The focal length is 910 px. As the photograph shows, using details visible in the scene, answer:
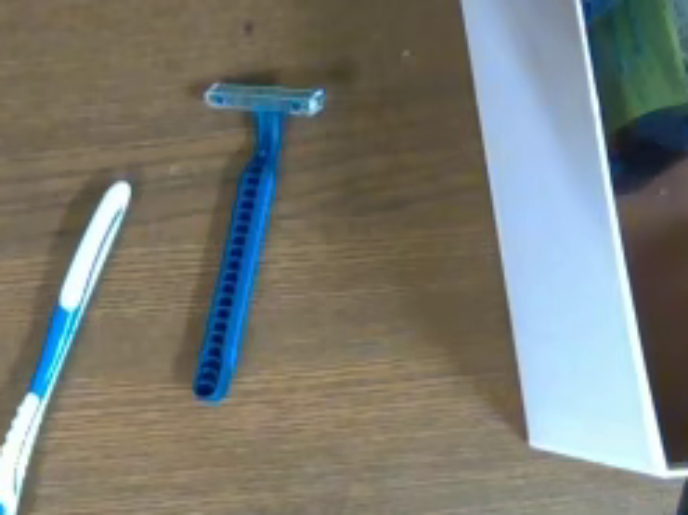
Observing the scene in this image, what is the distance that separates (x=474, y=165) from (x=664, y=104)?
8.8cm

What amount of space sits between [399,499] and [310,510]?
0.104 ft

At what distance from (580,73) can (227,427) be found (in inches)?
6.51

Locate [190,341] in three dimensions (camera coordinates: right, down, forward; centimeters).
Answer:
(-5.5, 2.9, 32.0)

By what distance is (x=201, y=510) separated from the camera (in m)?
0.31

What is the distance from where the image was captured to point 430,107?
34.6 cm

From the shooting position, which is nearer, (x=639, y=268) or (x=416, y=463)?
(x=416, y=463)

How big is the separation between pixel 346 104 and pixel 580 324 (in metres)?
0.12

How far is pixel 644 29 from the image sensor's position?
0.888ft

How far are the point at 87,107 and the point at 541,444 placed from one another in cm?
20.2

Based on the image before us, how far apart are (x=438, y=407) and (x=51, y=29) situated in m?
0.20

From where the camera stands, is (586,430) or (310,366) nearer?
(586,430)

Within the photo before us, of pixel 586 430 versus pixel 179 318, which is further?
pixel 179 318

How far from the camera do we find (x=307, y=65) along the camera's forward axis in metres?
0.34

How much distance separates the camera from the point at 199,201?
327mm

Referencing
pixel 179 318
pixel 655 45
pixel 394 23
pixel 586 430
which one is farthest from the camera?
pixel 394 23

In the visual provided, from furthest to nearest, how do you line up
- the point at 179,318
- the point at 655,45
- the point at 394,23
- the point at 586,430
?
1. the point at 394,23
2. the point at 179,318
3. the point at 586,430
4. the point at 655,45

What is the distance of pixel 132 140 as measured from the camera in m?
0.33

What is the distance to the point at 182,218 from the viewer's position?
0.33m

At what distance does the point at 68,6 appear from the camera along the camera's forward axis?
327 millimetres

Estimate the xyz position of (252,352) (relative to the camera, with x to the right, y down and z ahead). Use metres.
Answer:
(-0.034, 0.033, 0.323)

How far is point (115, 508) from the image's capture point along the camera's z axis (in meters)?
0.31

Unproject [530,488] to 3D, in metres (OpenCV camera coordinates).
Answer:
(0.065, 0.081, 0.334)
